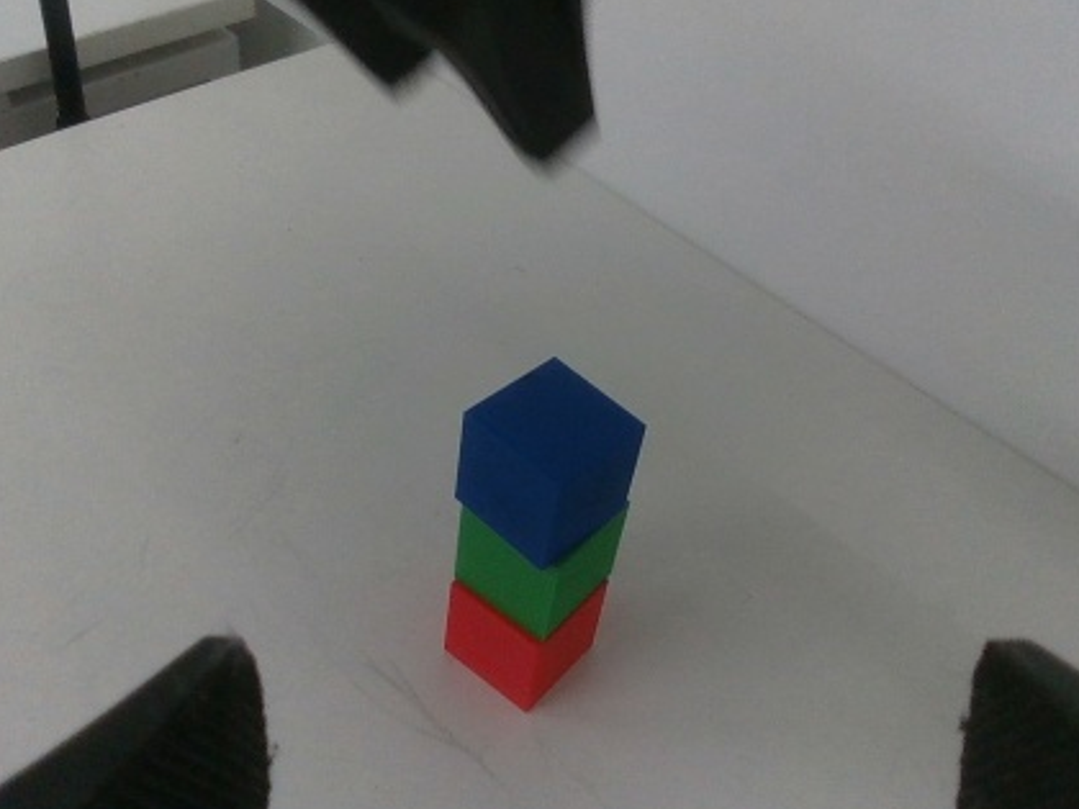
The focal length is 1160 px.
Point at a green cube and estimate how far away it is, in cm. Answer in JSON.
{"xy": [535, 594], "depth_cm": 47.1}
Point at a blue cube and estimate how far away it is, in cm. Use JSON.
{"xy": [551, 440], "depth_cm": 42.2}
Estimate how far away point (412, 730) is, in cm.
51.4
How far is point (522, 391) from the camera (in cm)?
43.6
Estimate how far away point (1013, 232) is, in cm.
63.2
